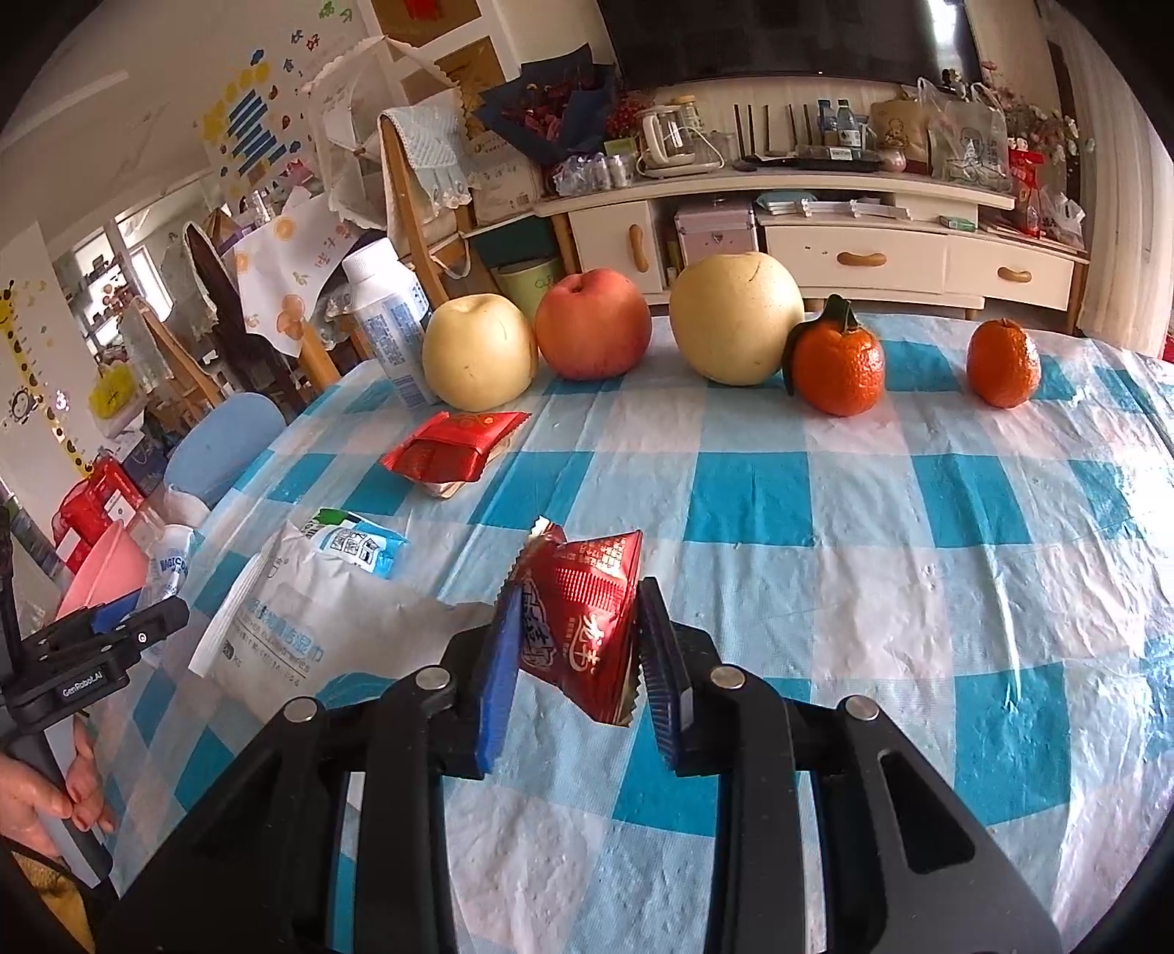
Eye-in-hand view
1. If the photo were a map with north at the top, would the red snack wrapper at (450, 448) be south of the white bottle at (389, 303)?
Yes.
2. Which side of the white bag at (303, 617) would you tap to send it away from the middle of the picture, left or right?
Right.
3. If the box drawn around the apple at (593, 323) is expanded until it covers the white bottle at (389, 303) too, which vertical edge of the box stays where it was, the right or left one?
Right.
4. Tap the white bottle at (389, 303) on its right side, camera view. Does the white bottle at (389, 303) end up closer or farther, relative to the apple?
Farther.
